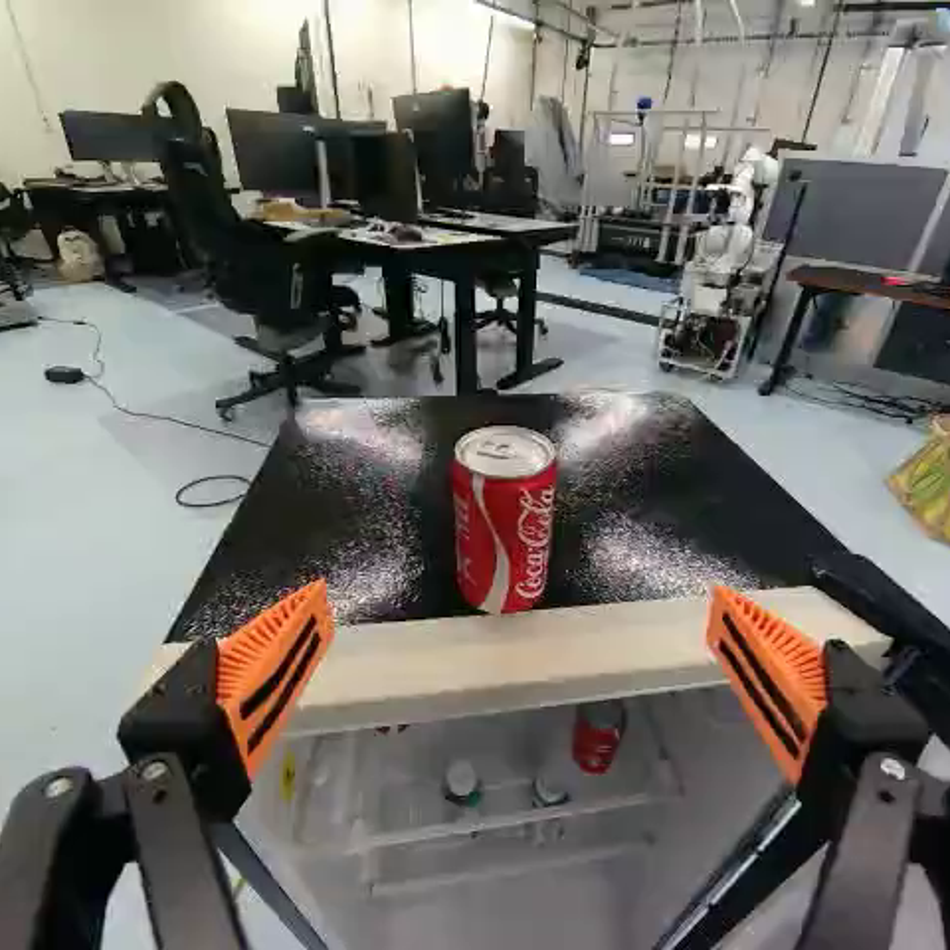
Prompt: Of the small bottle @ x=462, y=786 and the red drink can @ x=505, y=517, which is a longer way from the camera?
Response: Between the small bottle @ x=462, y=786 and the red drink can @ x=505, y=517, the one lying at greater depth is the small bottle.

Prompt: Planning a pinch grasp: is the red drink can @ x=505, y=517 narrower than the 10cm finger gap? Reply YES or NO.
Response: YES

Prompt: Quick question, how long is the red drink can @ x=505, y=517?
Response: Measured along its longest side, the red drink can @ x=505, y=517 is about 112mm.

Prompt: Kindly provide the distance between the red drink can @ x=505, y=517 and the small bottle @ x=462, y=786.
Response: As the crow flies, the red drink can @ x=505, y=517 to the small bottle @ x=462, y=786 is 508mm.

